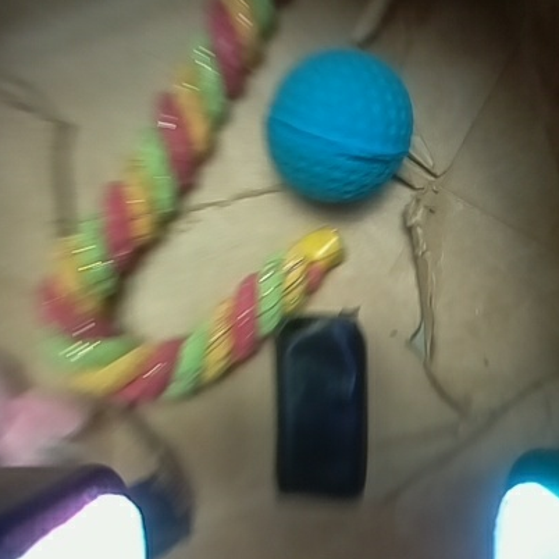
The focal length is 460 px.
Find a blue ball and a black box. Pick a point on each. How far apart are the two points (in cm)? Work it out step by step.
Blue ball: at (339, 125), depth ≈ 11.3 cm
Black box: at (323, 406), depth ≈ 11.4 cm
Difference in the image plane ≈ 7.0 cm
Depth difference = 11.4 - 11.3 = 0.1 cm
Straight-line distance = sqrt(difference in the image plane^2 + depth difference^2) = sqrt(7.0^2 + 0.1^2) = 7.0 cm
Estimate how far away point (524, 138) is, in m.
0.139
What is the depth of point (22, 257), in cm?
14.0
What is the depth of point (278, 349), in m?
0.115
